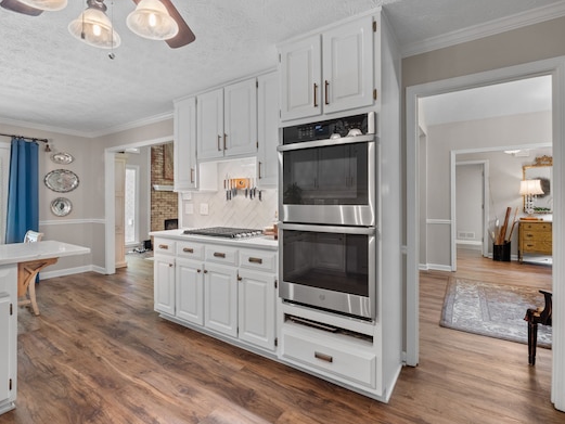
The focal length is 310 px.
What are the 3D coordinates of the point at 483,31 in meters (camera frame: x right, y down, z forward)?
(1.38, -1.25, 2.25)

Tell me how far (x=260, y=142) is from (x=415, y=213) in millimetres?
1446

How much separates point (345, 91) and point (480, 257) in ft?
22.3

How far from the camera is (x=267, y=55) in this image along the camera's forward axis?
261 cm

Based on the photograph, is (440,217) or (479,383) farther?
(440,217)

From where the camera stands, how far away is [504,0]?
198cm

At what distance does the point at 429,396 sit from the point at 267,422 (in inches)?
43.9

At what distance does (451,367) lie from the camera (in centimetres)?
259

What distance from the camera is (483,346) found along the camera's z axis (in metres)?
2.97

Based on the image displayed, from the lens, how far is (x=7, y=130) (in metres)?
4.37

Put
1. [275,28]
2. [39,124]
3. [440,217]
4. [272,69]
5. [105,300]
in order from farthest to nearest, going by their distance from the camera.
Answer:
[440,217] → [39,124] → [105,300] → [272,69] → [275,28]

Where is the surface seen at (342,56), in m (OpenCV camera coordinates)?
(0.39, -1.04, 2.10)

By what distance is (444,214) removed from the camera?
241 inches

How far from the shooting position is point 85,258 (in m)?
5.42

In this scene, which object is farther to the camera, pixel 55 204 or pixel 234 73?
pixel 55 204

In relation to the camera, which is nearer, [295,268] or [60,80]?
[295,268]

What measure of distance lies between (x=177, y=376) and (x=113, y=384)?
440 mm

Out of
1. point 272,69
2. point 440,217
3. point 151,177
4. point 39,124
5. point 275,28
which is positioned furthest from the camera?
point 151,177

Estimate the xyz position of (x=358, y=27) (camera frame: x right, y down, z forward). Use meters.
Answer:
(0.49, -1.20, 2.05)

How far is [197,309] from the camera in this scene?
2.96 metres

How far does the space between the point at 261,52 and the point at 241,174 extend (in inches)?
52.3

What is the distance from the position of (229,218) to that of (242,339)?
138 centimetres

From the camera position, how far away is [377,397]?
2.08 m
